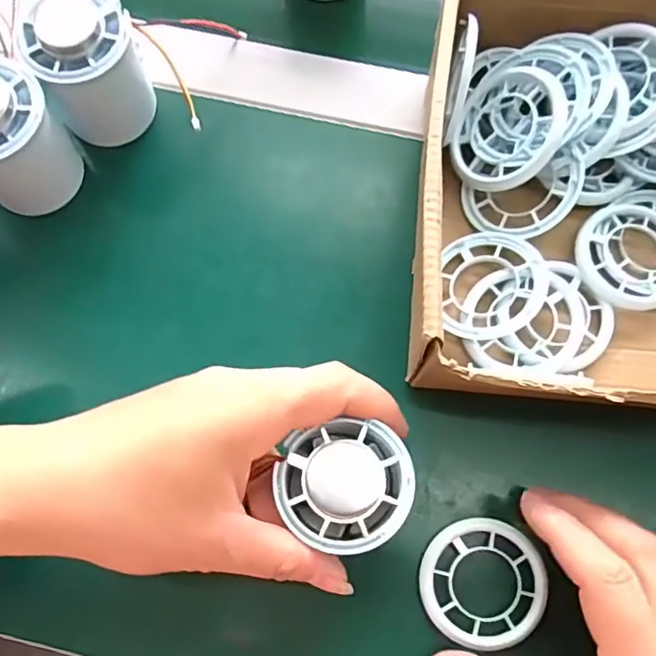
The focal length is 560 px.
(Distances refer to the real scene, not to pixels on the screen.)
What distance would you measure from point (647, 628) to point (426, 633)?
0.309 feet

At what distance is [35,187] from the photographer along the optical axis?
0.962 ft

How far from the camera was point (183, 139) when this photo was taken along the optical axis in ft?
1.085

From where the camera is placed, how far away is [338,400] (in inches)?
8.26

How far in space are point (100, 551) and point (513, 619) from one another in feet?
0.597

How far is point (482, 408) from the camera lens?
0.278 meters

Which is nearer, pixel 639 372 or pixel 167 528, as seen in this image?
pixel 167 528

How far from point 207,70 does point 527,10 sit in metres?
0.169

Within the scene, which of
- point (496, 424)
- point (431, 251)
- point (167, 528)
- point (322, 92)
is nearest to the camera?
point (167, 528)

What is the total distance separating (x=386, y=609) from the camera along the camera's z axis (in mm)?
249

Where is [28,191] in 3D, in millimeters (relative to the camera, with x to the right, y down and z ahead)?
(-153, -67, 294)

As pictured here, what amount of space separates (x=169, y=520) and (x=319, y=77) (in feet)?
0.954

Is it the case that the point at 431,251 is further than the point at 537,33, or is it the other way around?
the point at 537,33

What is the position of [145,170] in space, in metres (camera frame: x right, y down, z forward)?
(-0.103, -0.086, 0.329)

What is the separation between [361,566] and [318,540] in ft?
0.180

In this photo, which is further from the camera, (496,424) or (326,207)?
(326,207)

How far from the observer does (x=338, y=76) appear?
377 mm

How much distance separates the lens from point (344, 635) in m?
0.247

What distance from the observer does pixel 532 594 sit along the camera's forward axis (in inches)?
9.65

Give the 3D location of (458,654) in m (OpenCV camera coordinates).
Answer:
(0.056, 0.141, 0.226)

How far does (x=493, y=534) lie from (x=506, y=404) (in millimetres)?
63

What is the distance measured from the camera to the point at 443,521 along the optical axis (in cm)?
25.9

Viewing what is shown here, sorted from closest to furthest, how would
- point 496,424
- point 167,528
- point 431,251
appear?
point 167,528 → point 431,251 → point 496,424
